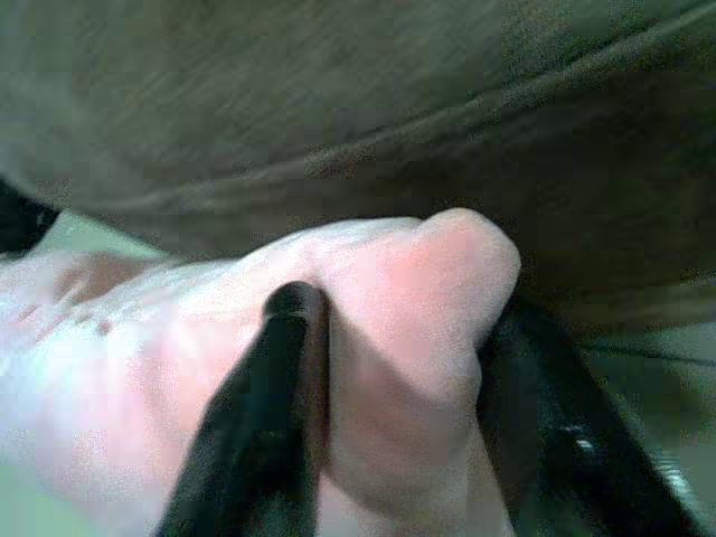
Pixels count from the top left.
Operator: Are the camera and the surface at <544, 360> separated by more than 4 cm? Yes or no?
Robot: Yes
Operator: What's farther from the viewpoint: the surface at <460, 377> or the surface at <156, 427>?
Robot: surface at <156, 427>
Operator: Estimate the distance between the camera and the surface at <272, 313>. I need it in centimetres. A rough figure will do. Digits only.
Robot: 8
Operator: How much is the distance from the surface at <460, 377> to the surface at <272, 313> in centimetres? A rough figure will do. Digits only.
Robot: 3
